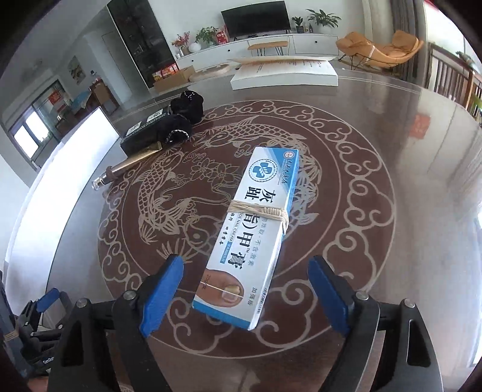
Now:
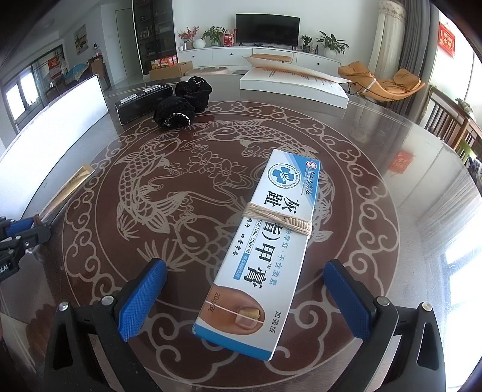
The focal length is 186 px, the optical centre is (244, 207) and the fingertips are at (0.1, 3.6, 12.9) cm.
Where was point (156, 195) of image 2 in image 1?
[167, 205]
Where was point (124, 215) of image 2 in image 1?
[145, 225]
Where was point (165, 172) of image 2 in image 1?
[173, 184]
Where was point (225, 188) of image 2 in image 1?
[221, 188]
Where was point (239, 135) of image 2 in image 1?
[232, 138]
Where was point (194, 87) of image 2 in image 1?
[187, 101]
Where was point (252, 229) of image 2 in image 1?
[234, 221]
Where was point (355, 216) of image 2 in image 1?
[343, 195]
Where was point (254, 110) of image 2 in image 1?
[246, 109]
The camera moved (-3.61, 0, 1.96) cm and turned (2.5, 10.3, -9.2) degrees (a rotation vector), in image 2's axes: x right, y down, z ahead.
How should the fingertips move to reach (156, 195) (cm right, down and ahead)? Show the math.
In image 1: (167, 205)
Lens distortion: small
With the camera's turn undone = (167, 205) rotated by (-2.5, -10.3, 9.2) degrees = (125, 197)
Disparity in x = 125 - 156 = -31 px
Pixels from centre = 125 - 244 = -119 px
Depth = (focal length * move right - pixels from centre * move ahead) / disparity = (186 * (-3.61) - (-119) * 1.96) / (-31) = (-671.46 - (-233.24)) / (-31) = -438.22 / (-31) = 14.1 cm
Right of the camera: about -7.2 cm
Down from the camera: about -0.9 cm
Offset = (right, down, depth) - fingertips = (-7.2, -0.9, 14.1) - (0.1, 3.6, 12.9) = (-7.3, -4.5, 1.2) cm
Between the fingers? no
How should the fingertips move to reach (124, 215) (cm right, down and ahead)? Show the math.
In image 1: (145, 225)
Lens distortion: too large to triangulate
Depth by eye: about 13.8 cm
Right of the camera: about -10.4 cm
Down from the camera: about 0.7 cm
Offset = (right, down, depth) - fingertips = (-10.4, 0.7, 13.8) - (0.1, 3.6, 12.9) = (-10.5, -2.9, 0.9) cm
Between the fingers? no
